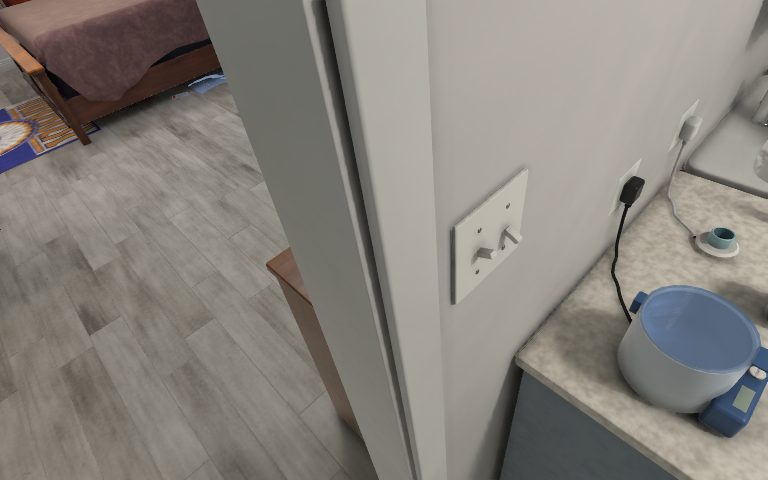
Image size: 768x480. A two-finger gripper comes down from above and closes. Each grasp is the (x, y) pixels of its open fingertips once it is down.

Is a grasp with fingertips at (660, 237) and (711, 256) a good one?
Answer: No

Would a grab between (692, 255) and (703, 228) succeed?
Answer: No

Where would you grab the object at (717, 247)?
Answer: [[689, 240], [742, 257]]

